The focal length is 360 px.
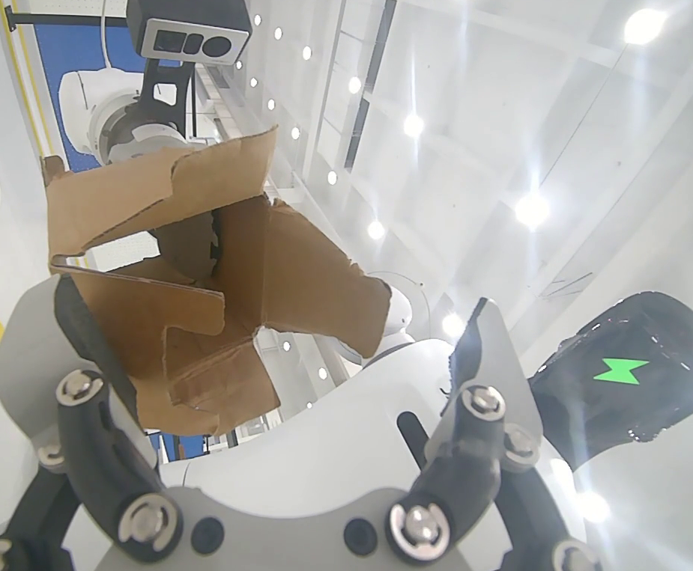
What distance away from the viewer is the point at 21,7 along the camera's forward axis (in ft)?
5.653

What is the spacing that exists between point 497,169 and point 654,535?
3.862m

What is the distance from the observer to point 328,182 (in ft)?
21.238

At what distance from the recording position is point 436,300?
5.263m

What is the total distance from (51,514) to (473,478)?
0.083 metres

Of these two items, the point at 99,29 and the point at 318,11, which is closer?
the point at 99,29

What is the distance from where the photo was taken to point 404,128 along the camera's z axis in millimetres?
5071

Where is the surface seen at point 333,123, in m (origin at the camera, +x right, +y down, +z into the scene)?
(-0.212, -2.773, 6.115)

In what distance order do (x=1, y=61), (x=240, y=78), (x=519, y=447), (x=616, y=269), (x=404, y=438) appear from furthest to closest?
(x=240, y=78)
(x=616, y=269)
(x=1, y=61)
(x=404, y=438)
(x=519, y=447)

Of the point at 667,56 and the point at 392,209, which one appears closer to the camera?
the point at 667,56

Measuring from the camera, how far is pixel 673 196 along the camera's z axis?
3.683 m

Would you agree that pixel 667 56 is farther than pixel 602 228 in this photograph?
No

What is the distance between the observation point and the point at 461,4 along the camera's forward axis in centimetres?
430.2

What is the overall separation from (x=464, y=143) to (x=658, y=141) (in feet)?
6.208

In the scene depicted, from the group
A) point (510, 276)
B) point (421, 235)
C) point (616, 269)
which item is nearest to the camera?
point (616, 269)

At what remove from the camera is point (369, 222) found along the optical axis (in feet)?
19.875

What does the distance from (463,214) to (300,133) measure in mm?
3543

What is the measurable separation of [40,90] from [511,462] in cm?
318.0

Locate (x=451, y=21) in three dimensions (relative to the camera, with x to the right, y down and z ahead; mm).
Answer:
(1274, -3192, 4418)

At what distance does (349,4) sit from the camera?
5224 mm

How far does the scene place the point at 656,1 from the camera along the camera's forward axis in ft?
10.925

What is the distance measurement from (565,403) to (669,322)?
158mm

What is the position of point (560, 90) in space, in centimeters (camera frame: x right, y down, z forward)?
(224.2, -204.8, 399.9)
